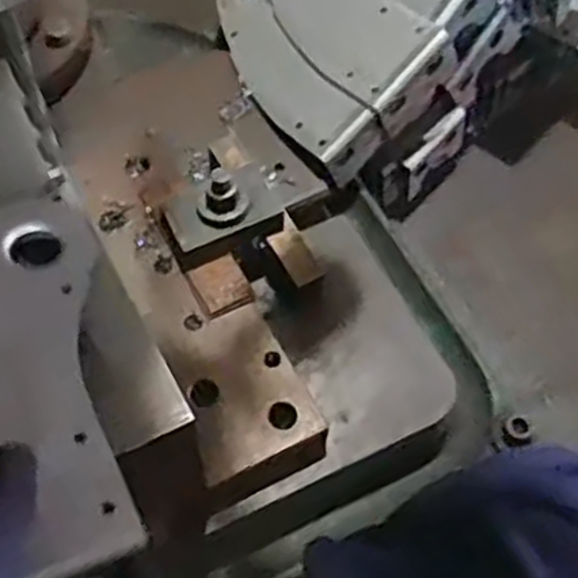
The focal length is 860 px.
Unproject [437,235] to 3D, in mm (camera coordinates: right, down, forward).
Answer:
(102, -37, 608)

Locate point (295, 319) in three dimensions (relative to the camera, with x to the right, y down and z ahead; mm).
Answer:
(3, 18, 494)

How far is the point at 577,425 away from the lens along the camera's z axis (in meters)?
0.549

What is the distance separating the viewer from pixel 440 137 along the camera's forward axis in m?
0.587

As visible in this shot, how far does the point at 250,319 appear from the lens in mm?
458

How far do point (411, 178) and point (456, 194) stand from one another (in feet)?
0.163

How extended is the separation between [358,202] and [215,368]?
17.2cm

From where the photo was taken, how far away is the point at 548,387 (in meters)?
0.559

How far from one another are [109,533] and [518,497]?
141 mm

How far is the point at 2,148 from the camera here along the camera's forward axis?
393 millimetres

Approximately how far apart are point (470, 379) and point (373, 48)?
20.9cm

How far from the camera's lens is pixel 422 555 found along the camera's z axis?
29.6 centimetres

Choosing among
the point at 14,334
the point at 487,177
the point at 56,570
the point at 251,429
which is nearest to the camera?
the point at 56,570

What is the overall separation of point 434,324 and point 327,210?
101 mm

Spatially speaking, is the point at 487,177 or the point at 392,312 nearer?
the point at 392,312

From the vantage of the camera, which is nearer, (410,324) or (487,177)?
(410,324)

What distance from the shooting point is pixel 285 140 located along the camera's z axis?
54.3 cm

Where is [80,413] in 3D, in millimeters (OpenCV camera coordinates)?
(-77, 46, 308)

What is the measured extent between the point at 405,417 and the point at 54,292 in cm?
20.4

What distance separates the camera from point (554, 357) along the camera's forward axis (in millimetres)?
564

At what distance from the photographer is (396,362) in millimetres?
473

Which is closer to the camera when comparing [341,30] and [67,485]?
[67,485]

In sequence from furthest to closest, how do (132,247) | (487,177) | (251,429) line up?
(487,177) → (132,247) → (251,429)
